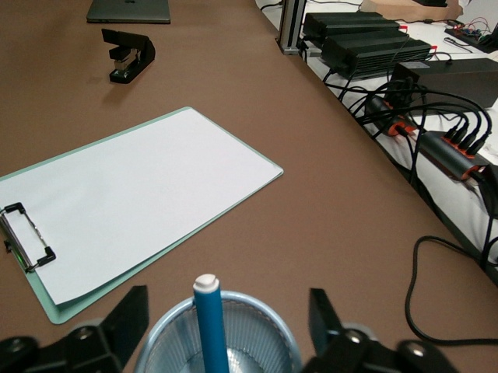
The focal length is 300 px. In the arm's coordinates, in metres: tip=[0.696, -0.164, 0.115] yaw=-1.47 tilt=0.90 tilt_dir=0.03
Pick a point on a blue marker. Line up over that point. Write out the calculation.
Blue marker: pixel (210, 325)
Where the gripper would land: (228, 333)
Offset right in the picture: about -0.010 m
Offset up in the picture: about -0.010 m (as if seen from straight overhead; perspective puts the point's pixel above the landing spot)
Picture right, in the arm's axes = (cos(yaw), sin(yaw)) = (cos(-1.47), sin(-1.47)) = (0.101, -0.995)
Picture up, in the arm's axes = (-sin(yaw), cos(yaw)) = (0.995, 0.101)
Move = offset right * picture right + offset up * picture up = -0.010 * (0.101, -0.995) + (-0.010) * (0.995, 0.101) = (-0.011, 0.009) m
Target = tip + move = (0.696, -0.164) + (-0.011, 0.009) = (0.685, -0.155) m
Distance to move = sqrt((-0.011)^2 + 0.009^2) = 0.014 m
Lined up already (within 0.02 m)? 0.014 < 0.02, so yes
